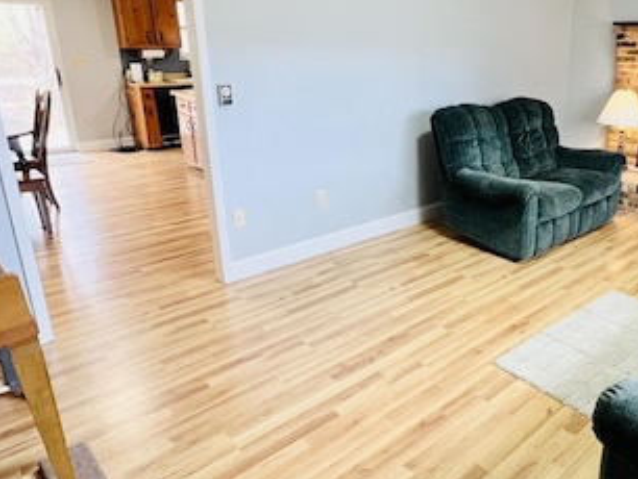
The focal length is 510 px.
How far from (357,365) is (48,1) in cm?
675

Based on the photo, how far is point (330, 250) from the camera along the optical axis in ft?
12.2

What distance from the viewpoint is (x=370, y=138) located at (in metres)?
3.69

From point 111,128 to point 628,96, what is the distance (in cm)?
661

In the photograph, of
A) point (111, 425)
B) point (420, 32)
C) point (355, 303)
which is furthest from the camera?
point (420, 32)

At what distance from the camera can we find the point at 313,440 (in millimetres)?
2030

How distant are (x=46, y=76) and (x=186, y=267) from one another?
202 inches

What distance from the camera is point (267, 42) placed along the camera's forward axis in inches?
123

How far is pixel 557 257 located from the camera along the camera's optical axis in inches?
131

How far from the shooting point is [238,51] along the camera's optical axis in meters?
3.05

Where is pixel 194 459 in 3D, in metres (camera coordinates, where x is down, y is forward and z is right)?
(0.78, 2.03, -0.40)

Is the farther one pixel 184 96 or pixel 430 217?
pixel 184 96

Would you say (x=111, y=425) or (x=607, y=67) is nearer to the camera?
(x=111, y=425)

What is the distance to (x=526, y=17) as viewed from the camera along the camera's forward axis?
4.25 metres

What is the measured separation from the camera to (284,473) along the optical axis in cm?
190

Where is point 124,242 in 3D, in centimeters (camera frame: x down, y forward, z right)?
(0, 421, -135)

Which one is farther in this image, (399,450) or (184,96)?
(184,96)

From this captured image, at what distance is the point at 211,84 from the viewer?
3018mm

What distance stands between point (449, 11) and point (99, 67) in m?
5.37

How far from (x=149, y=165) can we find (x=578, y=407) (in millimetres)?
5802

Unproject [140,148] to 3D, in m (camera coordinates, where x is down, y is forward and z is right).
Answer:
(-1.27, 7.62, -2.26)

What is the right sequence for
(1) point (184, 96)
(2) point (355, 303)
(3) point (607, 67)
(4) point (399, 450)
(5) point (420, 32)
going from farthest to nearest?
(1) point (184, 96), (3) point (607, 67), (5) point (420, 32), (2) point (355, 303), (4) point (399, 450)

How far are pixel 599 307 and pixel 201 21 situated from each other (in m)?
2.70
